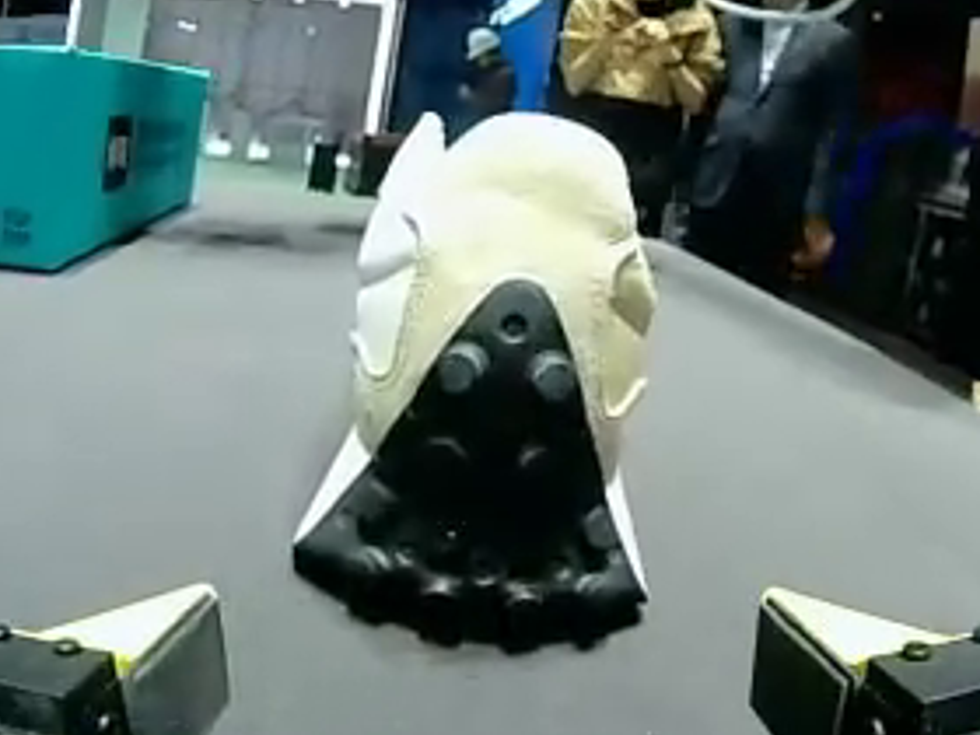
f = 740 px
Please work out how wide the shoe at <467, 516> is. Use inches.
2.7 inches
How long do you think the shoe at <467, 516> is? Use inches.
4.7 inches
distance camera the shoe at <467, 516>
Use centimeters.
16.0 centimeters
